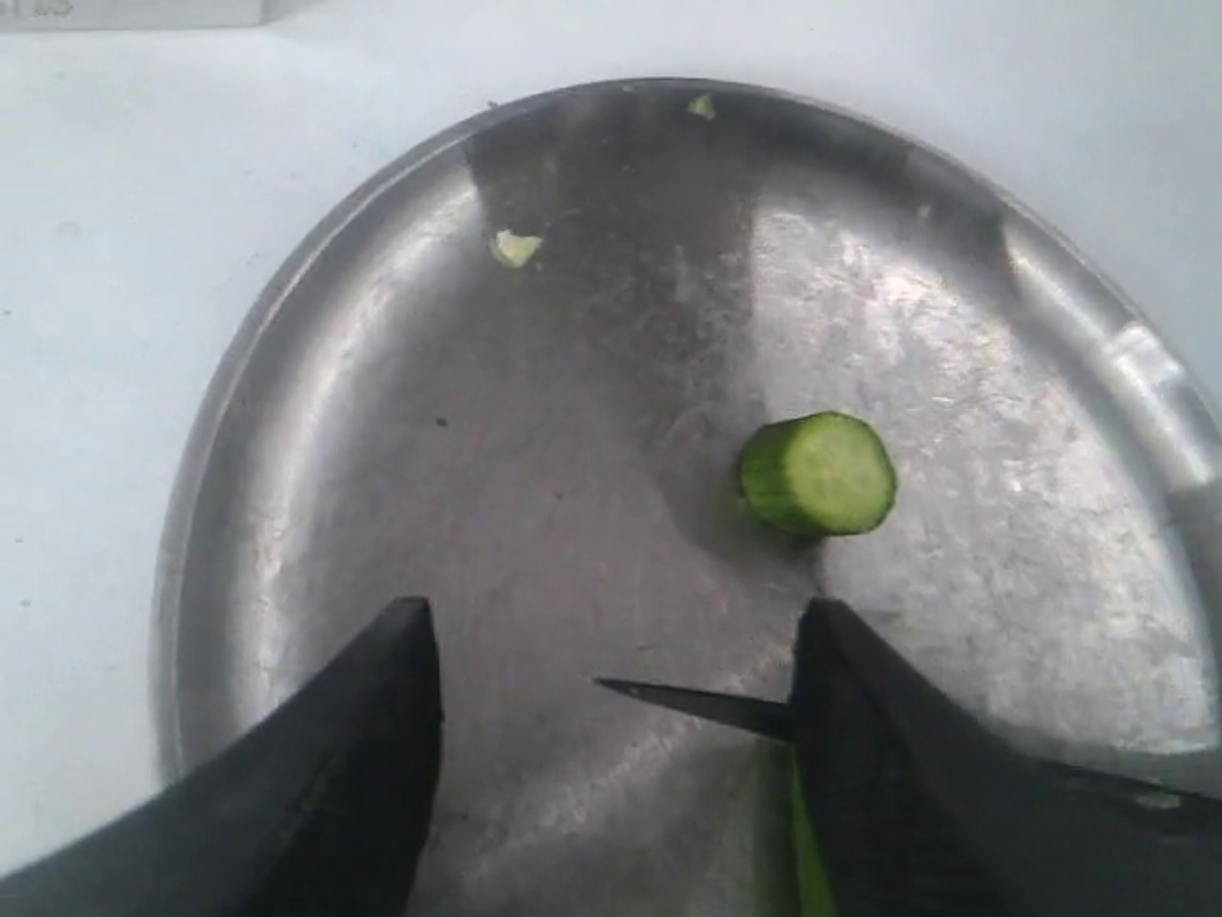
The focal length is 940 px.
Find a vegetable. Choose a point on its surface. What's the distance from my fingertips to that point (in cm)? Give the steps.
Where the fingertips would meet: at (622, 667), depth ≈ 12.0 cm
Vegetable: at (816, 472), depth ≈ 20.2 cm
Forward = object depth − fingertip depth = 20.2 − 12.0 = 8.2 cm
Right of the fingertips ≈ 4.3 cm
Down from the fingertips ≈ -2.0 cm
Straight-line distance = √(forward² + right² + down²) = √(8.2² + 4.3² + (-2.0)²) = 9.5 cm
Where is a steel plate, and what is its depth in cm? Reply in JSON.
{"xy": [468, 430], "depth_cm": 19.2}
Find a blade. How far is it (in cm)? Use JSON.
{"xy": [760, 717], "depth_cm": 18.9}
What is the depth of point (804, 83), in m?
0.273
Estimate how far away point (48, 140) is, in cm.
18.7
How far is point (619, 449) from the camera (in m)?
0.203
